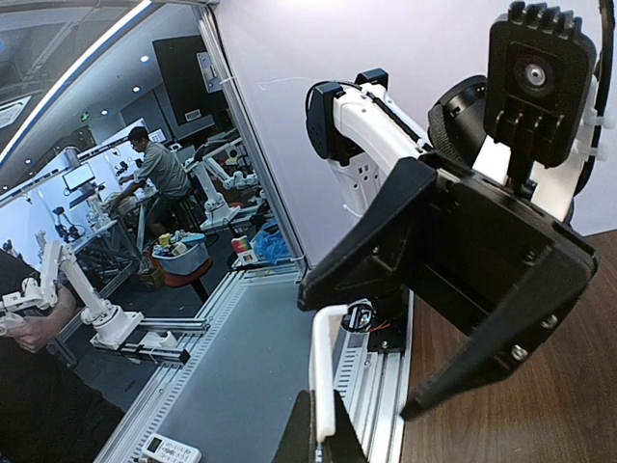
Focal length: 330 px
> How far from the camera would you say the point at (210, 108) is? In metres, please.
0.776 m
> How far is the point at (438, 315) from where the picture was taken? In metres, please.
0.573 m
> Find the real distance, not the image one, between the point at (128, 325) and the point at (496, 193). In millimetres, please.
999 mm
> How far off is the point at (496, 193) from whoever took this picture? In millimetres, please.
127 mm
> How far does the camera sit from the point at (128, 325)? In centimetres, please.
84.1 cm
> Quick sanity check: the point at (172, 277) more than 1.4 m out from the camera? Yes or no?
yes
